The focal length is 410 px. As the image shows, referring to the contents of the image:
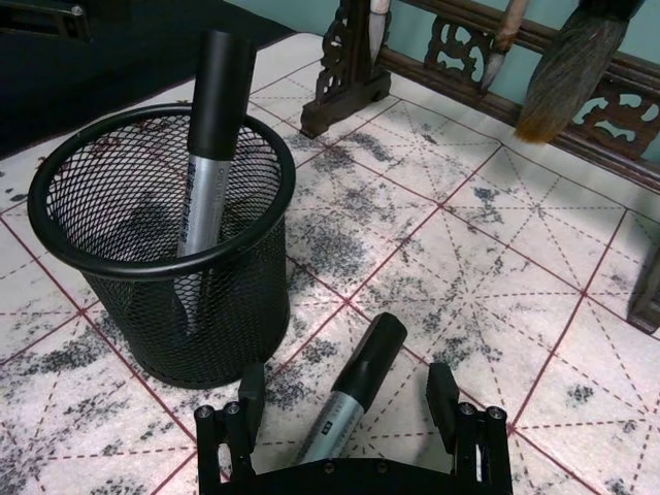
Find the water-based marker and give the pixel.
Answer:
[364,361]

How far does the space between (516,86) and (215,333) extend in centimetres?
32.1

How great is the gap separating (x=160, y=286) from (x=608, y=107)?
9.50 inches

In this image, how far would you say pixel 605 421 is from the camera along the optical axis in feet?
0.622

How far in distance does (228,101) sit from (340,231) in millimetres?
125

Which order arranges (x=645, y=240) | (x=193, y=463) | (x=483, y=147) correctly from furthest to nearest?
(x=483, y=147) → (x=645, y=240) → (x=193, y=463)

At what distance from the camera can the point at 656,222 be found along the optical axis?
0.279m

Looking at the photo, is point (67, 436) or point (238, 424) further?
point (67, 436)

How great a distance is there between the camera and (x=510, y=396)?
0.639 feet

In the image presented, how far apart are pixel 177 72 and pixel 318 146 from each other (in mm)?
165

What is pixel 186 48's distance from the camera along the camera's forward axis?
0.399m

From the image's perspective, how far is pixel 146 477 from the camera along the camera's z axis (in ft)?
0.539

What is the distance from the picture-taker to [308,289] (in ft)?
0.746

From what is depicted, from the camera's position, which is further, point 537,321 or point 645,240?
point 645,240

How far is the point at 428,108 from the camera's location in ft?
1.154

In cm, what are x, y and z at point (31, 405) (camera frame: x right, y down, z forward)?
(-13.2, 7.0, 17.9)

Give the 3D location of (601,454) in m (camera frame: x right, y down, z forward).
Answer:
(0.123, 0.093, 0.180)

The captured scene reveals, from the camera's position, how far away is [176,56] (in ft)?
1.276
